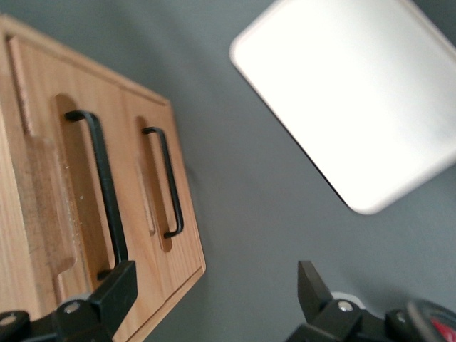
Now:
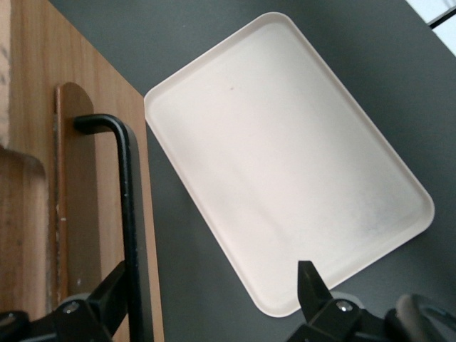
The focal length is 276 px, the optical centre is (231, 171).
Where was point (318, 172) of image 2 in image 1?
[400, 95]
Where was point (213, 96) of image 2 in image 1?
[298, 38]
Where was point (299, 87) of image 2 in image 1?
[379, 19]
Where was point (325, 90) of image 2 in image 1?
[406, 18]
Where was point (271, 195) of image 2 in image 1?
[357, 119]
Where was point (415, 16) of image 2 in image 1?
out of view
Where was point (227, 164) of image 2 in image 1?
[316, 97]
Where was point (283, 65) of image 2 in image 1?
out of view
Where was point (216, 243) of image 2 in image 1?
[311, 163]
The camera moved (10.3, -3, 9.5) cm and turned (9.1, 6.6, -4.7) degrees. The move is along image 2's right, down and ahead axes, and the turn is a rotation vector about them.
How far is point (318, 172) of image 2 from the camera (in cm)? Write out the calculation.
Same point in image 1: (400, 95)
Lens distortion: small
With the camera's turn undone = (400, 95) rotated by (-9.1, -6.6, 4.7) degrees = (359, 155)
Disparity in x = 359 − 318 = 41 px
Pixels from centre = 359 − 231 = 128 px
Depth = (focal length × move right − pixels from centre × move ahead) / disparity = (276 × 10.3 − 128 × 9.5) / 41 = (2842.8 − 1216) / 41 = 1626.8 / 41 = 39.7 cm
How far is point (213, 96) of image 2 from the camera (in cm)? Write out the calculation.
Same point in image 1: (298, 38)
Lens distortion: small
With the camera's turn undone = (298, 38) rotated by (-9.1, -6.6, 4.7) degrees = (270, 95)
Disparity in x = 270 − 213 = 57 px
Pixels from centre = 270 − 231 = 39 px
Depth = (focal length × move right − pixels from centre × move ahead) / disparity = (276 × 10.3 − 39 × 9.5) / 57 = (2842.8 − 370.5) / 57 = 2472.3 / 57 = 43.4 cm
